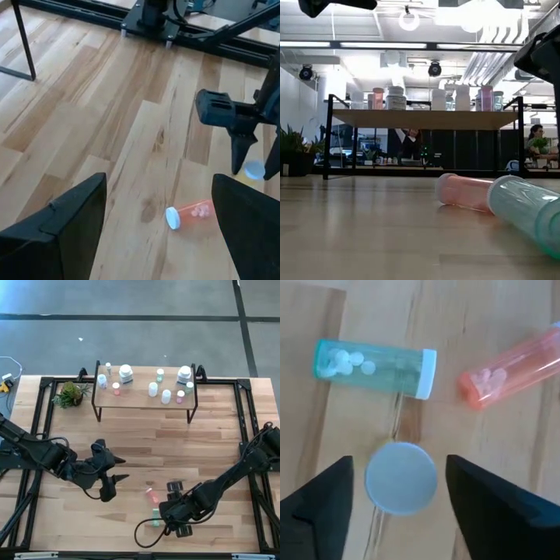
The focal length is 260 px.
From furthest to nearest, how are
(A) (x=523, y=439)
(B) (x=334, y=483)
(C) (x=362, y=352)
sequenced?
(A) (x=523, y=439) → (C) (x=362, y=352) → (B) (x=334, y=483)

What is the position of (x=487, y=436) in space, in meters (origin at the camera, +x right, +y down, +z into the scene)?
(0.039, 0.010, 0.164)

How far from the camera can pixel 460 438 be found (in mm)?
161

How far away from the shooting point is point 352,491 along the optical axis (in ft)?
0.32

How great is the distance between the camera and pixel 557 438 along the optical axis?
171mm

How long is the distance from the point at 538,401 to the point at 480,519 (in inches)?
4.33

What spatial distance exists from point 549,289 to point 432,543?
6.58 inches

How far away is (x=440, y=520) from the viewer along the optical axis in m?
0.16

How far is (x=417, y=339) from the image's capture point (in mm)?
157

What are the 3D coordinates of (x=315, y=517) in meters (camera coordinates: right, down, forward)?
(-0.024, 0.022, 0.057)

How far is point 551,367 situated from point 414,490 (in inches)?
4.44

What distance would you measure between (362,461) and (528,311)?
0.434 feet

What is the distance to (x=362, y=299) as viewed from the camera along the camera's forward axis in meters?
0.15

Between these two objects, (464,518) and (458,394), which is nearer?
(464,518)

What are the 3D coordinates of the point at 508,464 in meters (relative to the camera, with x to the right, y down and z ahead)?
(0.052, 0.027, 0.166)

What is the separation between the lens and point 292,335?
0.14m

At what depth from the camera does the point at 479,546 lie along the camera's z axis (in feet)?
0.27

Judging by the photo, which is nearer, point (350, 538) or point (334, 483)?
point (334, 483)

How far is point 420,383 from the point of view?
143 mm

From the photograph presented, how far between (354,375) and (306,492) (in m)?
0.09

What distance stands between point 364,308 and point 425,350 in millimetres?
46

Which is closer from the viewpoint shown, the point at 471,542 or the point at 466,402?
the point at 471,542

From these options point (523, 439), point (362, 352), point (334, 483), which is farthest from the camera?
point (523, 439)
